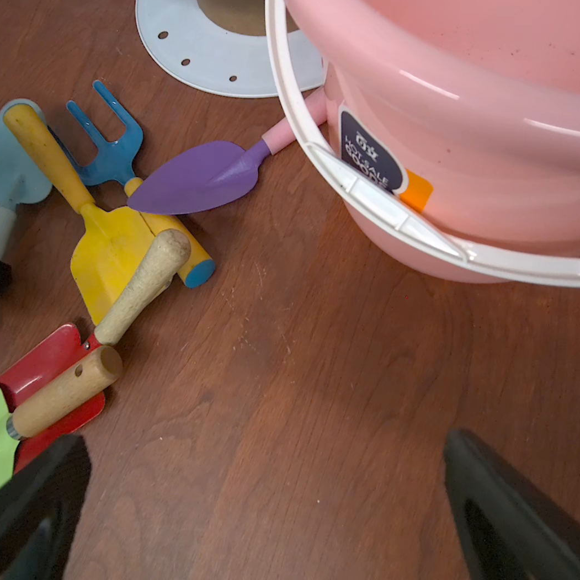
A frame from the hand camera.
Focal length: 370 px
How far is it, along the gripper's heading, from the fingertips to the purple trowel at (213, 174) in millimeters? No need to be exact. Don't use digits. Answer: Two hundred twenty-six millimetres.
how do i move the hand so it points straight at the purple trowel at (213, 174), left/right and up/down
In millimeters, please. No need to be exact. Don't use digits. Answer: Left: forty-five millimetres, then up: one millimetre.
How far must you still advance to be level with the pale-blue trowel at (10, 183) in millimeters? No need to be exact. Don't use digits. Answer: Two hundred fifty-one millimetres.
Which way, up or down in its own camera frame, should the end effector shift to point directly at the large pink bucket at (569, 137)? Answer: Up.
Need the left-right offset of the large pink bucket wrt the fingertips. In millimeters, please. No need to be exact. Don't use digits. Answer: Right: sixty-four millimetres.
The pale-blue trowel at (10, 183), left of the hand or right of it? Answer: Left.
